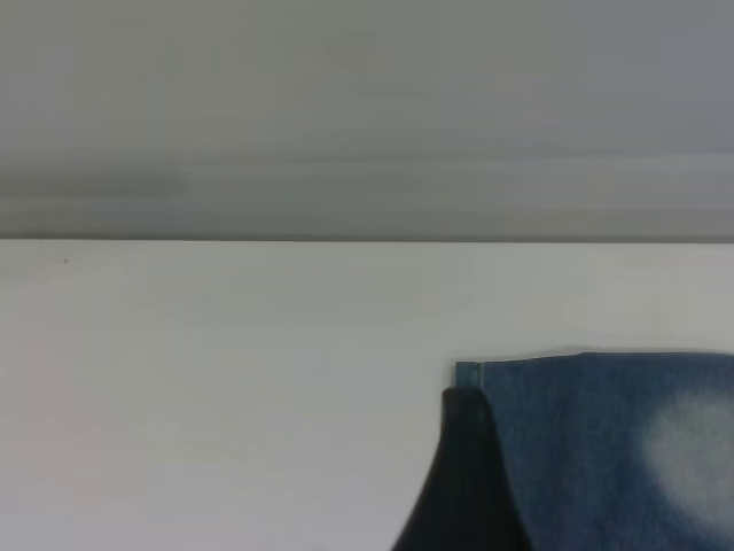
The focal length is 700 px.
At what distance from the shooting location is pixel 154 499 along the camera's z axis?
43.4 centimetres

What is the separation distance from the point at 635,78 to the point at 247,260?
29.6 cm

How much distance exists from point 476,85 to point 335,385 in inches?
8.70

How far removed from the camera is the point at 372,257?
52.8 cm

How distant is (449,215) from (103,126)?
0.892 feet

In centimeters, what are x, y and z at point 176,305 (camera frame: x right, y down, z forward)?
(-14.1, 1.6, 50.1)

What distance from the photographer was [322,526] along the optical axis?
0.430m

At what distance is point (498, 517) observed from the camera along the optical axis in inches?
3.37

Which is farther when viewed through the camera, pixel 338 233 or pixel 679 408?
pixel 338 233

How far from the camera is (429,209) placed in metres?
0.579

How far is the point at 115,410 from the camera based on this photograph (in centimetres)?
46.1

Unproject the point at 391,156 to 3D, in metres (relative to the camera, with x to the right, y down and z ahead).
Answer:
(0.013, -0.095, 0.524)

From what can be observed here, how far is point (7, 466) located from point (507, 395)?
321 mm

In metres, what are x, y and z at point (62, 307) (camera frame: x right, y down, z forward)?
(-0.219, 0.016, 0.497)

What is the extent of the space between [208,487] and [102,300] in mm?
158

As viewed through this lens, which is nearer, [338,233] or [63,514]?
[63,514]

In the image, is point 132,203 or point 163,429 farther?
point 132,203

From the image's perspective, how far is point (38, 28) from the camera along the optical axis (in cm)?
42.5

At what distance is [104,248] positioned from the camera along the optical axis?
0.522m

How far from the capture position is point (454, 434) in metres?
0.106

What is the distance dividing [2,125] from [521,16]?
0.358 metres
